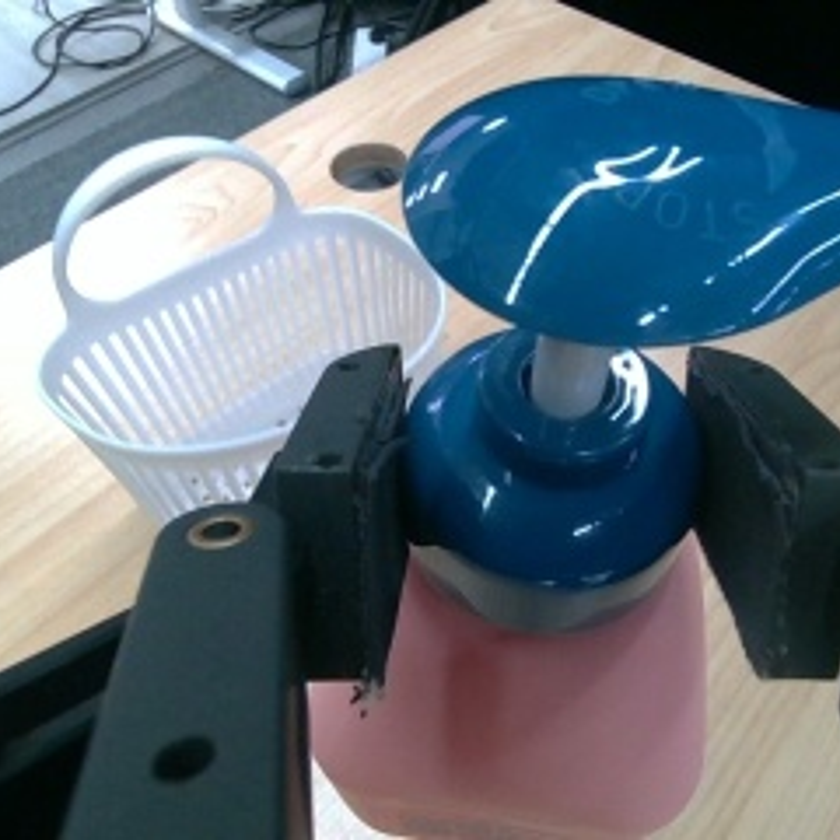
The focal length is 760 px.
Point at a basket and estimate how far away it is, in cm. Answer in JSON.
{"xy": [180, 369], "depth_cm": 30.5}
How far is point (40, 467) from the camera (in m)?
0.34
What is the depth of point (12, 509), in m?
0.33
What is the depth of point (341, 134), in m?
0.49
